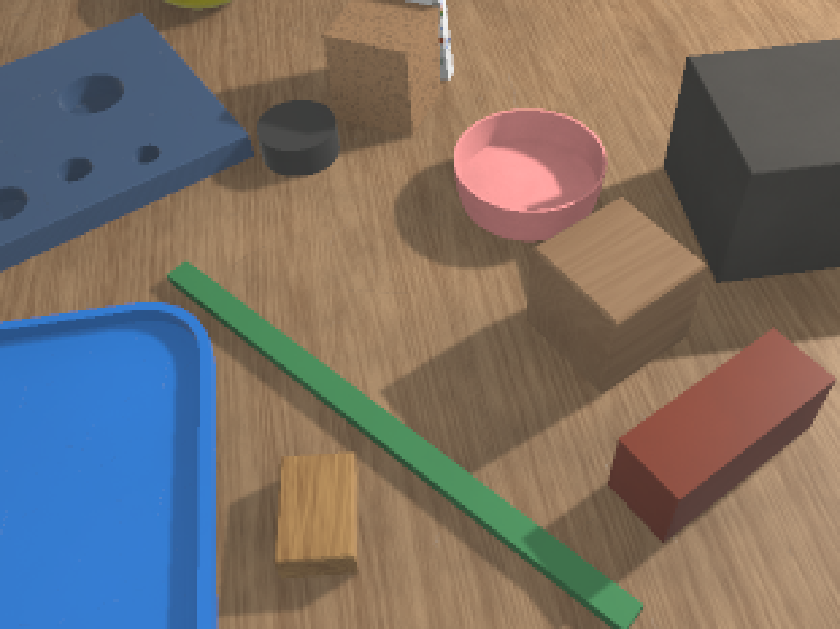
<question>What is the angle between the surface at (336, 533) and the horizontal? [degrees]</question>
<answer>0</answer>
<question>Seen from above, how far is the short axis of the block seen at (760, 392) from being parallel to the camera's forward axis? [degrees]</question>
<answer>35</answer>
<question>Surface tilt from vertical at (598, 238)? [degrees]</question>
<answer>90</answer>
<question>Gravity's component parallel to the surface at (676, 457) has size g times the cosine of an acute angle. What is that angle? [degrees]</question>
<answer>90</answer>
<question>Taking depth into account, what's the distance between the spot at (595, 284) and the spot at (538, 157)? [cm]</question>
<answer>15</answer>
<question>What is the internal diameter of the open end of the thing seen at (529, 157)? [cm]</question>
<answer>8</answer>
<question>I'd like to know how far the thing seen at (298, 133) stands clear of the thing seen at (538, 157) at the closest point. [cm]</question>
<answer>8</answer>
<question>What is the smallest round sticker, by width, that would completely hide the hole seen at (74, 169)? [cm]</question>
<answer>2</answer>
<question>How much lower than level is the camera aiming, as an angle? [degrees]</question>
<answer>52</answer>
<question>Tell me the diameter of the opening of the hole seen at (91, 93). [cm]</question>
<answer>4</answer>
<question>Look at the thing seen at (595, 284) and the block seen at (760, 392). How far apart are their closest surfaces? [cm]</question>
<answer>4</answer>
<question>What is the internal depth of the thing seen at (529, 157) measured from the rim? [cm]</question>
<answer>2</answer>
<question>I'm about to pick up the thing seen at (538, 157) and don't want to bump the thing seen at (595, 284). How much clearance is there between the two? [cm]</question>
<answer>3</answer>
